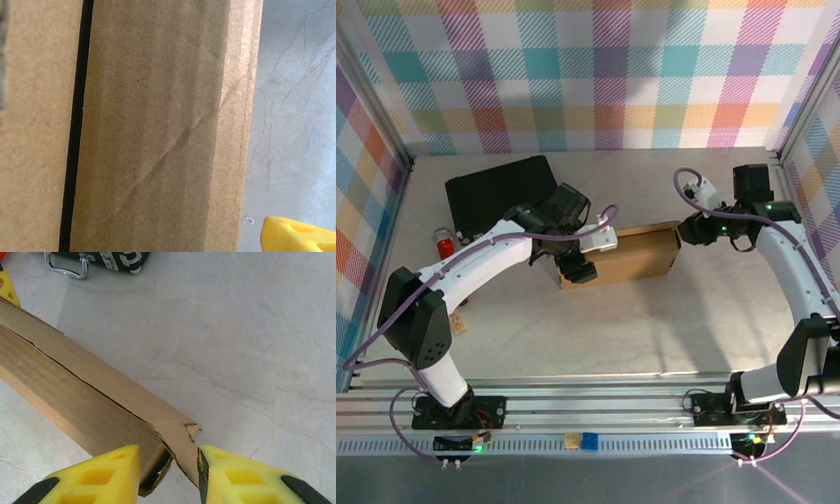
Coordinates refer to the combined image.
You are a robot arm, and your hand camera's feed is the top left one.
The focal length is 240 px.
Where is the cardboard at (156, 144) left-right relative to the gripper fingers, and how far?
Left: 0.003 meters.

In the eye-in-hand camera, how far vertically is the cardboard at (156, 144) from the gripper's approach line?
Up: 0.039 meters.

